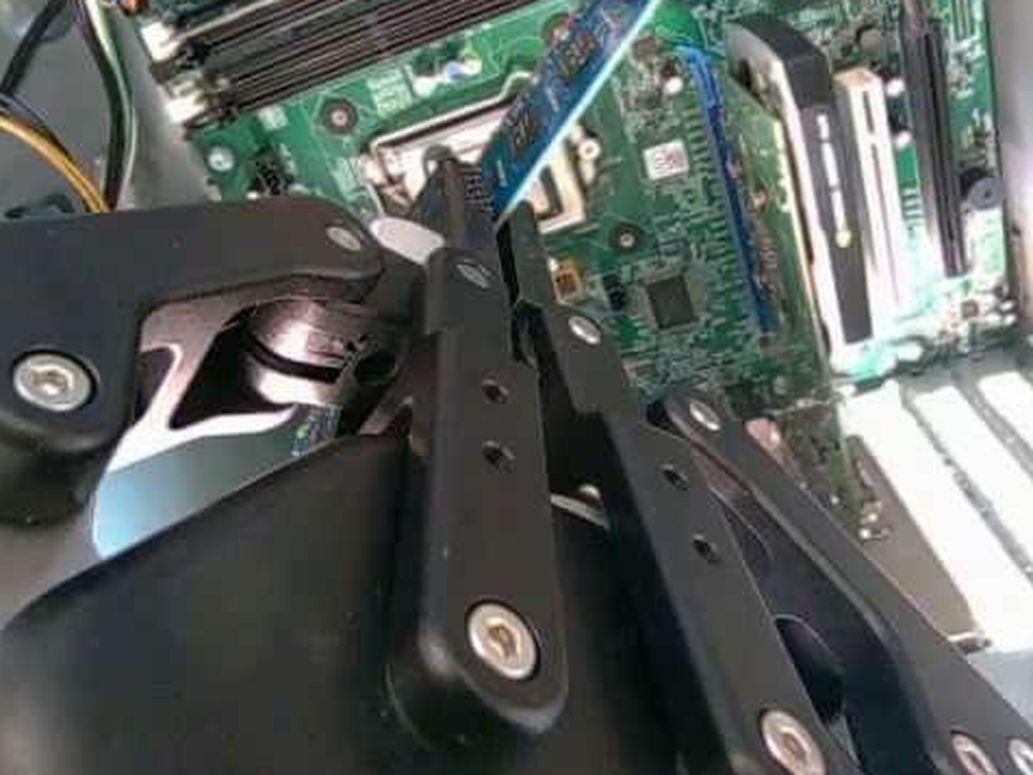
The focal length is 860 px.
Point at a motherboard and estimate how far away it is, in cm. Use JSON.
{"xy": [767, 205], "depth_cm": 23.5}
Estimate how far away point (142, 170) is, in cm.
30.4
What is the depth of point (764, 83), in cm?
21.5
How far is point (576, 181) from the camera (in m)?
0.282
